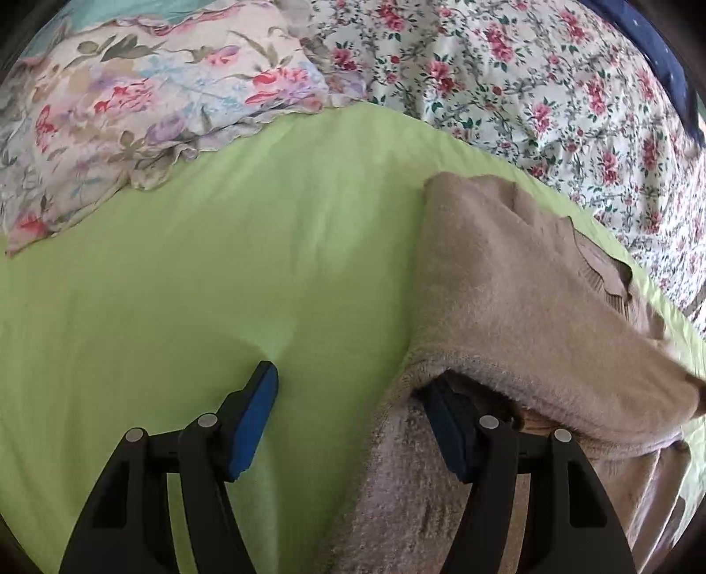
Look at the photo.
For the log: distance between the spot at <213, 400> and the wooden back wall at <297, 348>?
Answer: not found
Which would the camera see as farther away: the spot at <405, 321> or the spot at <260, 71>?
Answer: the spot at <260, 71>
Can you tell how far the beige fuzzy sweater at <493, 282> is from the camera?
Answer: 12.3 cm
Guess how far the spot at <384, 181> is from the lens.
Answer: 20.2 cm
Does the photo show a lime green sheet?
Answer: yep
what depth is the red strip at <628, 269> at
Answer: can't see any red strip
